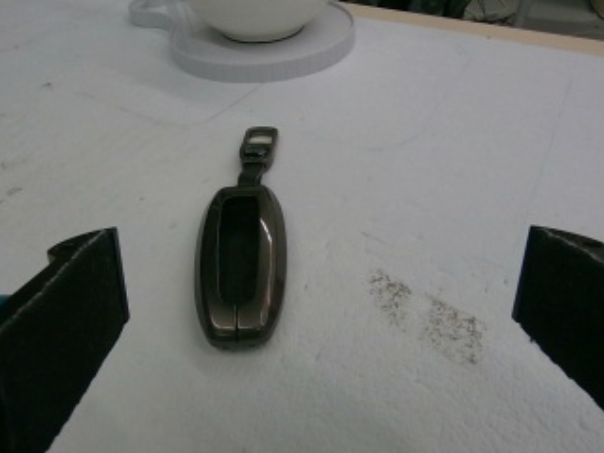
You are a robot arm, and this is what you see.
ok so pixel 276,268 and pixel 216,29, which one is further away from the camera in this shot Answer: pixel 216,29
What's the z-distance of pixel 457,99 from the camera? Use inches. Number only. Answer: 11.6
How far into the scene is pixel 133,50, counting from the camera? Use inches. Number only. Answer: 14.7
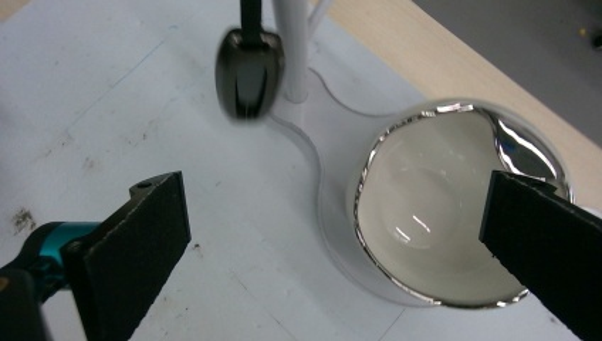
ok so pixel 163,137 and pixel 544,279, which one is further away from the camera in this shot Answer: pixel 163,137
What's the z-distance of pixel 71,41 from the camera? Use inches. Number only. Answer: 12.0
How far into the scene is pixel 192,64, counting from the camera? Use inches. Number only. Answer: 11.8
